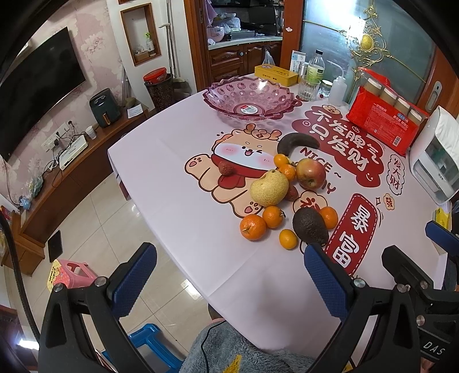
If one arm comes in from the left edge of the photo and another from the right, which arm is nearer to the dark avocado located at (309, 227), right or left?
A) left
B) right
B

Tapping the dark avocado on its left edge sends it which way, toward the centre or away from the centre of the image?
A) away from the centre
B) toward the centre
A

